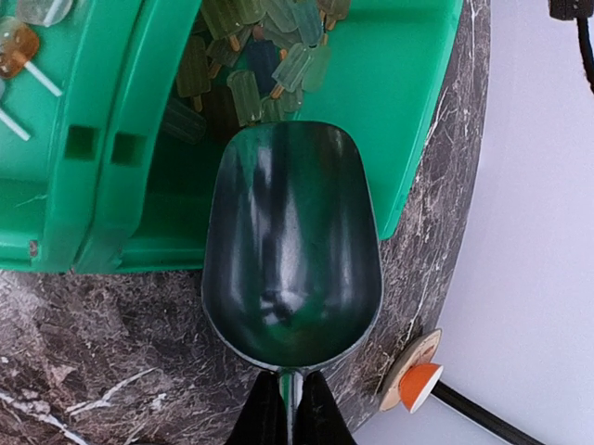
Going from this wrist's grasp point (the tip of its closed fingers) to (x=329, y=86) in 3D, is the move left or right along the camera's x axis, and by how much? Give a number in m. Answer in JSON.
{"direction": "right", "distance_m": 0.021}

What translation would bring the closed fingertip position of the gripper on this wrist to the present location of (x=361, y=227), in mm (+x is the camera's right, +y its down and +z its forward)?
(23, -50, 5)

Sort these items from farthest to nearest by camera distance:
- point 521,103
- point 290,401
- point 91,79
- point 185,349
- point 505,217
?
point 505,217
point 521,103
point 185,349
point 290,401
point 91,79

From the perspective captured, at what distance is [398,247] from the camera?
34.5 centimetres

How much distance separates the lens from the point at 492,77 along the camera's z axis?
1.330 feet

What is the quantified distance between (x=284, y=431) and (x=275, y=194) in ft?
0.23

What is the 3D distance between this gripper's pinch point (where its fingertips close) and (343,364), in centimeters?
30.9

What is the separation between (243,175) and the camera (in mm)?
105

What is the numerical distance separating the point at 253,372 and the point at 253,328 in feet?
0.63

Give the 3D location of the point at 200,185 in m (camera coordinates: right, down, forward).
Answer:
(-0.043, -0.018, 0.151)

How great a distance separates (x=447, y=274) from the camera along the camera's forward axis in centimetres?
53.3

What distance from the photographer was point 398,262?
36.0cm

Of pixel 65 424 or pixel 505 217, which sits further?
pixel 505 217

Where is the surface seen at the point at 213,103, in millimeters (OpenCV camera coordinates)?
(-35, -57, 140)

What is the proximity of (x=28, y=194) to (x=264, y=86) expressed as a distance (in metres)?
0.12

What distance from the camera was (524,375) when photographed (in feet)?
1.64

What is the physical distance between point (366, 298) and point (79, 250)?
3.15 inches

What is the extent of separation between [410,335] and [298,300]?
0.51m

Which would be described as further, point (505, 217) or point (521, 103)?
point (505, 217)

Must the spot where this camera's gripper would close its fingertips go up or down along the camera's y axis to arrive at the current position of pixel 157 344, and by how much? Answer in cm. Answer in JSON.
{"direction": "down", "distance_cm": 2.5}

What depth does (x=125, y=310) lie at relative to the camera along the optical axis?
0.519 feet

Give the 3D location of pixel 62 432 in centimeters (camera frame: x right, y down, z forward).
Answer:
(-15.4, 14.3, 14.6)

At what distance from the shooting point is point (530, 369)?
1.592 feet

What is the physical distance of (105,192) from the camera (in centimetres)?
5.7

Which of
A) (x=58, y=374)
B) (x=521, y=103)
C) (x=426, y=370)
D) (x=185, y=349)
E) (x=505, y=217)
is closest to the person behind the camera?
(x=58, y=374)

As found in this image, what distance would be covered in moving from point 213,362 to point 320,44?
225 mm

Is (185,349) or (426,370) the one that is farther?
(426,370)
